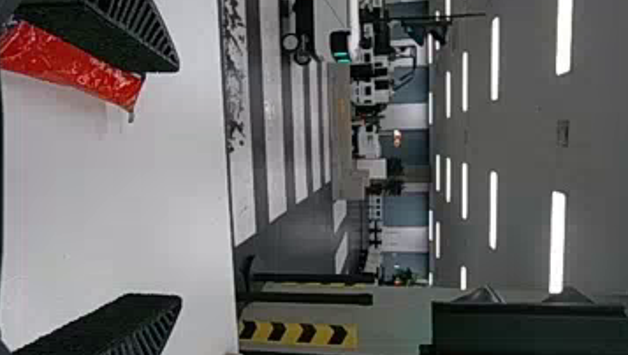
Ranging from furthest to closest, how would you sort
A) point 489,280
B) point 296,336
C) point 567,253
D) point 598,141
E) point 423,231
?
point 423,231 → point 489,280 → point 567,253 → point 598,141 → point 296,336

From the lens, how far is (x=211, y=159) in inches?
22.08

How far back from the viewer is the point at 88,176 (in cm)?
33.3

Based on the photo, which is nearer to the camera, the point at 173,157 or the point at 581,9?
the point at 173,157

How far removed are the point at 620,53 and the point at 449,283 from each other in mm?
8247

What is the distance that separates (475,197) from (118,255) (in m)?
7.79

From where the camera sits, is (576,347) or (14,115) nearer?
(14,115)

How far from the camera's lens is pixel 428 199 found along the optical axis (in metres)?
12.87

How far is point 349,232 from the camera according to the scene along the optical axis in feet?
30.19

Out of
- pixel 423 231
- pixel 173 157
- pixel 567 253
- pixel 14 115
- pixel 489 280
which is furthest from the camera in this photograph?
pixel 423 231

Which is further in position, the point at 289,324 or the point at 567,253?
the point at 567,253

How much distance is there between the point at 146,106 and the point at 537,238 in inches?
190.35

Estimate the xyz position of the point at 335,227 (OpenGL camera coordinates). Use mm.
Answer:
(389, -919, -6994)

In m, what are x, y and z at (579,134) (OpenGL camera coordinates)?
(2.393, 0.389, -3.366)

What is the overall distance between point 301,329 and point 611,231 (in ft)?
8.18

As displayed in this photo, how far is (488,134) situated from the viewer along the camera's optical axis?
6.47 meters

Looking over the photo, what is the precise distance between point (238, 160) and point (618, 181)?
2804mm

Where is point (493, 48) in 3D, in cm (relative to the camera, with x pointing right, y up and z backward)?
(283.3, 204.4, -595.6)

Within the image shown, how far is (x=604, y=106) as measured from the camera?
2.97 meters

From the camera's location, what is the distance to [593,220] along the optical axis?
10.241 ft

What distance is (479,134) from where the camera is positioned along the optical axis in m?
7.14

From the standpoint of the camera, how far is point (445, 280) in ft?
34.56

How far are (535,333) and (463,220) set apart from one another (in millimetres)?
7357
